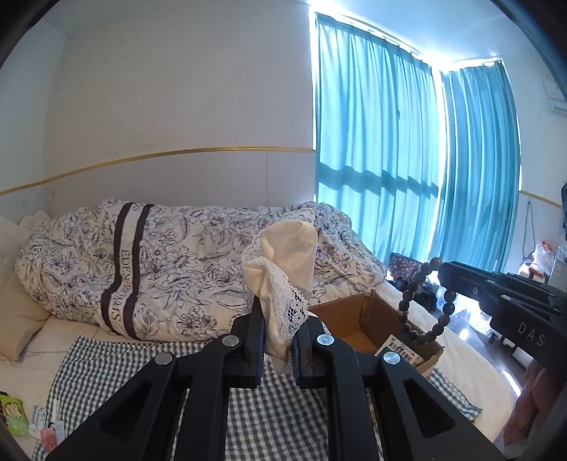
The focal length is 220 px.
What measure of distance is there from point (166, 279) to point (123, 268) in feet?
0.676

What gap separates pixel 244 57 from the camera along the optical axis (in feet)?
3.352

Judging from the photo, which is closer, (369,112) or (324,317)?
(324,317)

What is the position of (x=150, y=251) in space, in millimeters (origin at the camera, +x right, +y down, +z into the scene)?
(-492, 31, 766)

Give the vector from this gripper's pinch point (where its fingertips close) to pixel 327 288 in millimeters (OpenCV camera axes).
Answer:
(172, 113, 559)

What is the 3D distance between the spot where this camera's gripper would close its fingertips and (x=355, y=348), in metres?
0.527

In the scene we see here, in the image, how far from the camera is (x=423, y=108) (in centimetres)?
145.6

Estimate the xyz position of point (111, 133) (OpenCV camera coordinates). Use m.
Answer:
(-1.045, -0.706, 0.974)

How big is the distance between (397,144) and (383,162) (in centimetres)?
23.5

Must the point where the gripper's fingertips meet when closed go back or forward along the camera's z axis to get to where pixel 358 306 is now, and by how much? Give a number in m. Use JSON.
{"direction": "forward", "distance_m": 0.422}

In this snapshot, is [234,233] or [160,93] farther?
[160,93]

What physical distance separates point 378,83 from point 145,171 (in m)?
1.896

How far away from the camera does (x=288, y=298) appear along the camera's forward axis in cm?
9.6

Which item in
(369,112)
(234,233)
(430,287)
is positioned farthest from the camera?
(430,287)

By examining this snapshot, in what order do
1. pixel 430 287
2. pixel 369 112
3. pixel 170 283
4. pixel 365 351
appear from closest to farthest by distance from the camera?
pixel 365 351, pixel 170 283, pixel 369 112, pixel 430 287

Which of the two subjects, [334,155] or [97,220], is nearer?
[97,220]

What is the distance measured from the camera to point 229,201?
1.317 metres

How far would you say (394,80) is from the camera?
52.12 inches

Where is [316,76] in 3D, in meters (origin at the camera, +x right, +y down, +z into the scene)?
(0.301, -1.191, 1.205)

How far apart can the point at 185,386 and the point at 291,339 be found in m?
0.048

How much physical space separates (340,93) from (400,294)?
4.668 ft

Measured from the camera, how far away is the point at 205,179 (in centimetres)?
123.2

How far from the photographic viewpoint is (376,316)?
526 millimetres

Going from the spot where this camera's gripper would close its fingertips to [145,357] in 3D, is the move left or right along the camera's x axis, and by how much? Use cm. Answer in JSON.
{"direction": "left", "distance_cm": 37.0}

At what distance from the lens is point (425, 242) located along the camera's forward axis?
200.5 cm

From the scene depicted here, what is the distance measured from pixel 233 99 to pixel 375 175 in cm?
121.4

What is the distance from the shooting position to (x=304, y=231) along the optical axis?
0.377 feet
